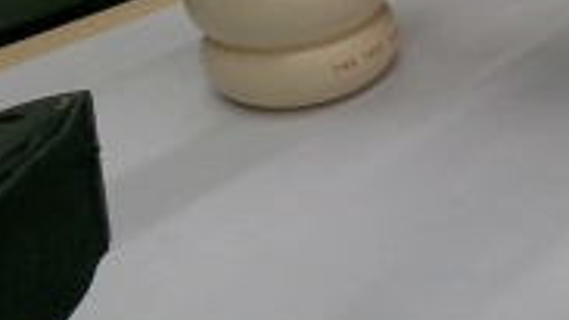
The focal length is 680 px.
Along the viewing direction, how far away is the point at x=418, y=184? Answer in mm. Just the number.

266

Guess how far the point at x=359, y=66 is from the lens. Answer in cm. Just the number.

32.0

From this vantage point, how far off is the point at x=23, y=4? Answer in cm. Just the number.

158.9

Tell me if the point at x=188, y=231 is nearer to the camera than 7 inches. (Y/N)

N

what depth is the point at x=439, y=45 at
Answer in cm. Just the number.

36.5

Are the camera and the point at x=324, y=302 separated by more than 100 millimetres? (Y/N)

Y

